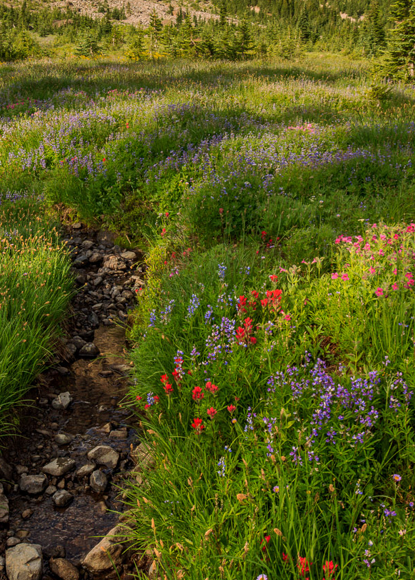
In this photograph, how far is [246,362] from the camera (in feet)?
13.0

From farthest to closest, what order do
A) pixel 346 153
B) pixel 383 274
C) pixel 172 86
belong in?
pixel 172 86 > pixel 346 153 > pixel 383 274

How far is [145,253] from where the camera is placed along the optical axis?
743 centimetres

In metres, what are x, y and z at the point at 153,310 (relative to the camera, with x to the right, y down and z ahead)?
(-0.51, 0.12, 4.94)

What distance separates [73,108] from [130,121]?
2496mm

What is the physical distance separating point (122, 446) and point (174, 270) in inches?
77.7

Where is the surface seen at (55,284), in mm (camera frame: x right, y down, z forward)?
(-1681, -128, 5803)

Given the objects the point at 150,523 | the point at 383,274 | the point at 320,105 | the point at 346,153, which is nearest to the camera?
the point at 150,523

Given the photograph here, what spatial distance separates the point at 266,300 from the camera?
436cm

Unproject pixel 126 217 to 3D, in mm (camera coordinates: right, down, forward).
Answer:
(-1257, -1189, 7967)

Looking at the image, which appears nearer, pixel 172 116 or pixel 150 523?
pixel 150 523

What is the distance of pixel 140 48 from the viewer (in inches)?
1241

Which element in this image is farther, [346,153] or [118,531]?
[346,153]

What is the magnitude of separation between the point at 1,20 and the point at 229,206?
3066 inches

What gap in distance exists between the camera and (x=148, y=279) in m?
6.45

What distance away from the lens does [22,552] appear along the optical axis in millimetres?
3515

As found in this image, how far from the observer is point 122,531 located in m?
3.74

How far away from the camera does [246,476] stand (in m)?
3.23

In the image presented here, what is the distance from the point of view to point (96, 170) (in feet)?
28.1

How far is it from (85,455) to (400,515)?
2365mm

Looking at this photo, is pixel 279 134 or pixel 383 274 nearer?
pixel 383 274

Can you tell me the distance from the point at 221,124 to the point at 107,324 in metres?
5.39

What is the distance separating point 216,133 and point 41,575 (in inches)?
301
